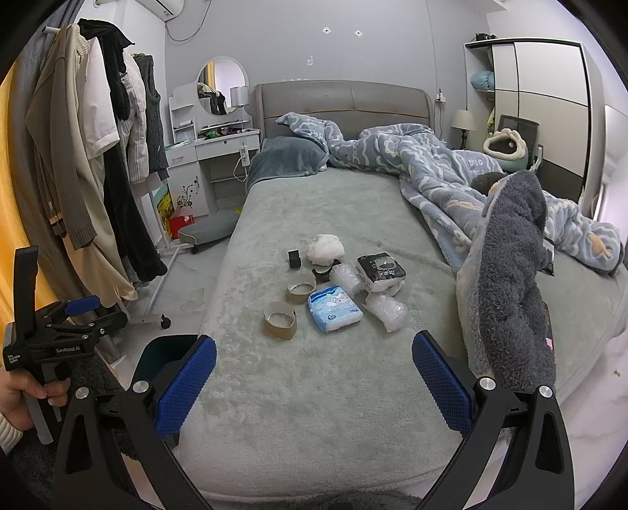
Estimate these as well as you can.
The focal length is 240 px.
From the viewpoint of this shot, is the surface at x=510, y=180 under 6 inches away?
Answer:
Nope.
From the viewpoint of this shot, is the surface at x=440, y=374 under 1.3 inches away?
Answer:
Nope.
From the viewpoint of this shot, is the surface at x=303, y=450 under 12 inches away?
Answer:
Yep.
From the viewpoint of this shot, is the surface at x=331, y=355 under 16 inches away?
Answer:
Yep.
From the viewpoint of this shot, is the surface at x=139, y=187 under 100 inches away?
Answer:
Yep.
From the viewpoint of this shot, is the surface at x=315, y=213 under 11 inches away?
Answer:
Nope.
